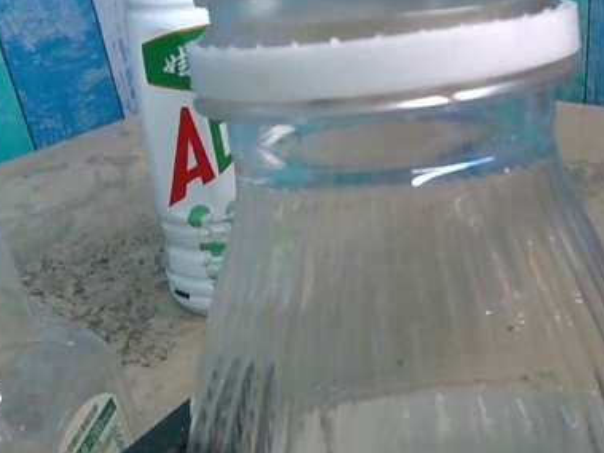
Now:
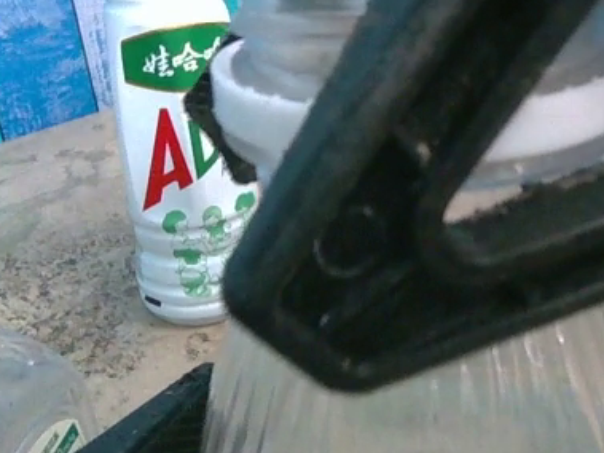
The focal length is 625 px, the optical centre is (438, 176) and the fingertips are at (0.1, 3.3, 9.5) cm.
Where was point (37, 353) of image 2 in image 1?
[76, 332]
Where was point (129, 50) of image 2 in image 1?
[150, 52]
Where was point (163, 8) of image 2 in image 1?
[180, 10]
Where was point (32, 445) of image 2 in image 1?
[74, 415]
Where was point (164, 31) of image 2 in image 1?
[183, 32]
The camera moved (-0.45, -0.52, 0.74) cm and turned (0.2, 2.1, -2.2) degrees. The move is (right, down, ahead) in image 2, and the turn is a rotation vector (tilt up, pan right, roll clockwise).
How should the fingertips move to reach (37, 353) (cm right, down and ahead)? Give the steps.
Match in image 1: (76, 332)
Lens distortion: small
With the camera's turn undone = (76, 332) rotated by (-0.2, -2.1, 2.2) degrees = (38, 323)
Shift in y = 323 − 353 = -30 px
Pixels from centre = 323 − 176 = 147 px
Depth = (focal length × move down − pixels from centre × move ahead) ÷ shift = (625 × (-0.52) − 147 × 0.74) ÷ (-30) = (-325 − 108.78) ÷ (-30) = -433.78 ÷ (-30) = 14.5 cm
Right of the camera = (x − centre x) × depth ÷ focal length = (37 − 438) × 14.5 ÷ 625 = -9.3 cm
Down from the camera = (y − centre y) × depth ÷ focal length = (353 − 176) × 14.5 ÷ 625 = 4.1 cm
Offset = (right, down, depth) − fingertips = (-9.3, 4.1, 14.5) − (0.1, 3.3, 9.5) = (-9.4, 0.8, 5.0) cm
Would the fingertips close on that exact spot? no
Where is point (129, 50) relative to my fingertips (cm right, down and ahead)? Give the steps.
Match in image 1: (150, 52)
Lens distortion: small, but the parallax is too slight for a reliable depth
Estimated depth ≈ 26.1 cm
Right of the camera = (x − centre x) × depth ÷ focal length = (129 − 438) × 26.1 ÷ 625 = -12.9 cm
Down from the camera = (y − centre y) × depth ÷ focal length = (50 − 176) × 26.1 ÷ 625 = -5.3 cm
Offset = (right, down, depth) − fingertips = (-12.9, -5.3, 26.1) − (0.1, 3.3, 9.5) = (-13.0, -8.6, 16.6) cm
Would the fingertips close on that exact spot? no
